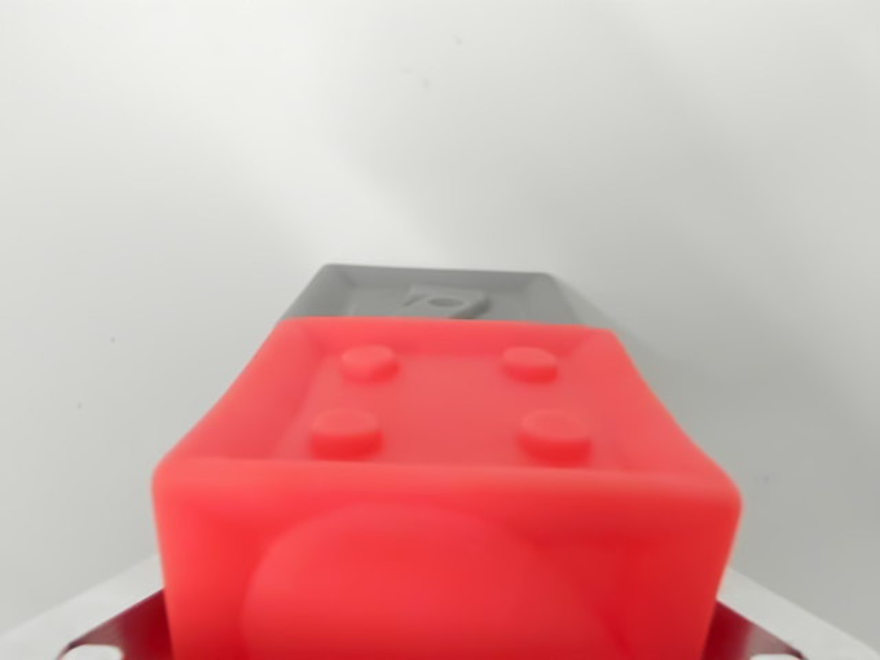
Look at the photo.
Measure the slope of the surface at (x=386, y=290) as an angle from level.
85 degrees.
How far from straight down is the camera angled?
16 degrees.
